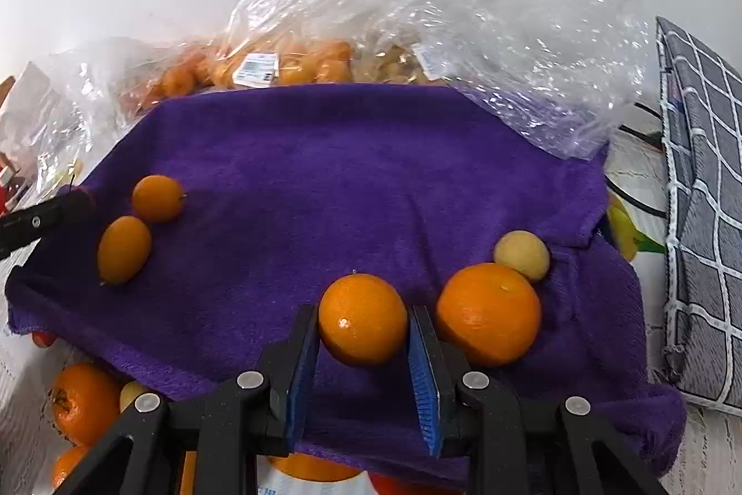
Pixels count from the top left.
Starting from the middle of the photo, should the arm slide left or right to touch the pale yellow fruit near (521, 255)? Right.
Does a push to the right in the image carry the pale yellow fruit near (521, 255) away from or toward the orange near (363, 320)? Away from.
